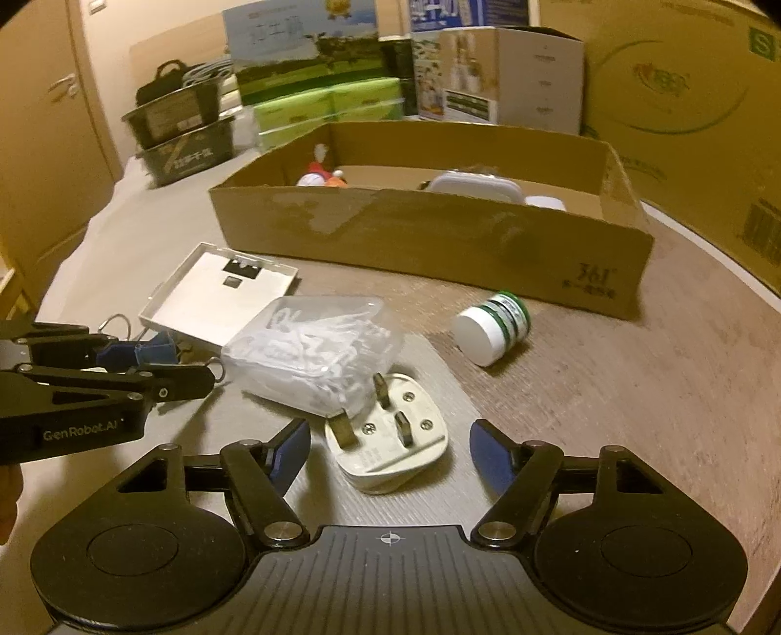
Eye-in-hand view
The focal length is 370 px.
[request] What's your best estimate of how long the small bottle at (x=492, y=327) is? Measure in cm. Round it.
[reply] 4 centimeters
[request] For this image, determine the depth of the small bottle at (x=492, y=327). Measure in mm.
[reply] 175 millimeters
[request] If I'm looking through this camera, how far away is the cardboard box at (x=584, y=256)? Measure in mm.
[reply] 188 millimeters
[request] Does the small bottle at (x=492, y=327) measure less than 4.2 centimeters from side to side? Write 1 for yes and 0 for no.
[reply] 1
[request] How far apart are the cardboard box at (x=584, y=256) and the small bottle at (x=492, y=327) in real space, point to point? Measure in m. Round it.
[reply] 0.08 meters
